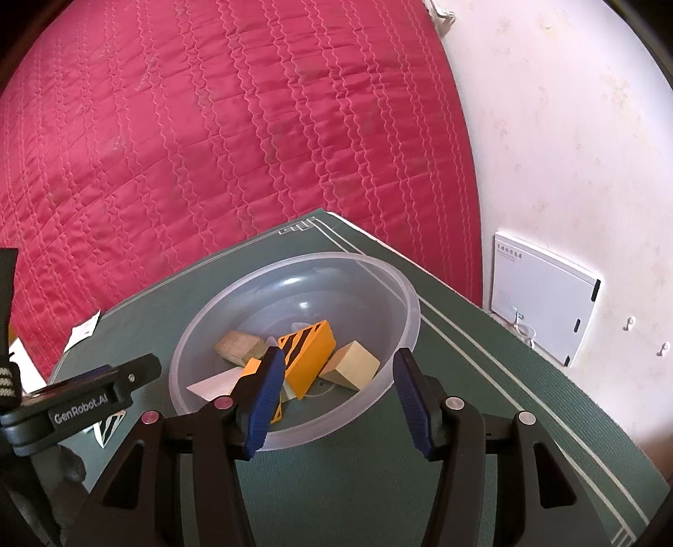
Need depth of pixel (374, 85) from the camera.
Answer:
47.8 centimeters
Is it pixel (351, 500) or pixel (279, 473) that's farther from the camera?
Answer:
pixel (279, 473)
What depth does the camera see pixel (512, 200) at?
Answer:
59.7 centimeters
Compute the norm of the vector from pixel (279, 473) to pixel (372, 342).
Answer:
12.5 centimeters
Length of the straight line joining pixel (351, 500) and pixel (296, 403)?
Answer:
8.4 centimeters
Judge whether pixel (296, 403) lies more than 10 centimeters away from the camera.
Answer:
yep
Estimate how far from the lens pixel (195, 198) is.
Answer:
47.9 centimeters
